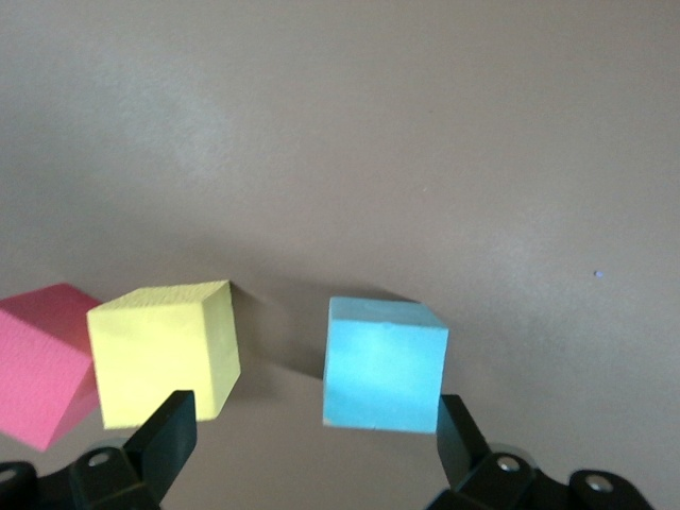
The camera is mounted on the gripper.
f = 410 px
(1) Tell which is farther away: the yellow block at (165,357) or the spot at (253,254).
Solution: the spot at (253,254)
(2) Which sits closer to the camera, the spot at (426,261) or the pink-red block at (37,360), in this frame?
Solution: the pink-red block at (37,360)
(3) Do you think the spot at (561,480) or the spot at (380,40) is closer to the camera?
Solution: the spot at (380,40)
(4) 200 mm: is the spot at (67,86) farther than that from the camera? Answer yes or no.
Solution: yes
